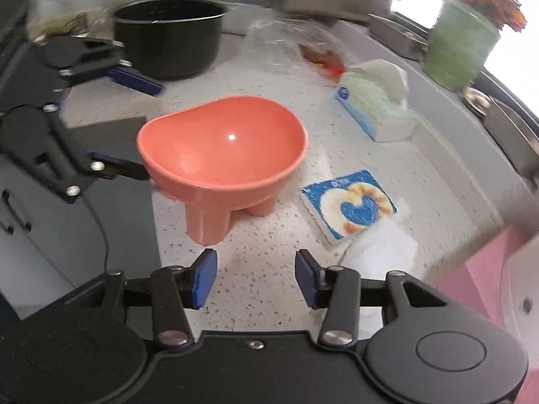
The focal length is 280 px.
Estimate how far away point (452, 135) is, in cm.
34.9
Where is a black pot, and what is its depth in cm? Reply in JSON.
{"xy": [169, 39], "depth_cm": 34.6}
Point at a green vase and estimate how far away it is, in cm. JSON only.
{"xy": [455, 46], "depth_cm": 31.1}
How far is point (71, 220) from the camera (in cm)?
46.8
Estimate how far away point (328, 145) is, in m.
0.37
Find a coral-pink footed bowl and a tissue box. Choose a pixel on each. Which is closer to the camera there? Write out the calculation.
Coral-pink footed bowl: at (223, 146), depth ≈ 26.7 cm
Tissue box: at (374, 106), depth ≈ 38.2 cm
Depths: 26.7 < 38.2
Closer: coral-pink footed bowl
